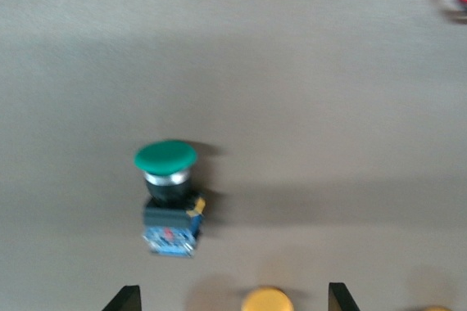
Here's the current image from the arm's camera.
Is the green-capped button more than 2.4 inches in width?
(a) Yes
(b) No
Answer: b
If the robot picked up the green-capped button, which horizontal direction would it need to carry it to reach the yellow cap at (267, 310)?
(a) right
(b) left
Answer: a
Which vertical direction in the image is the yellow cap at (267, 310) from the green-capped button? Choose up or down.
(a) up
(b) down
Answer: b
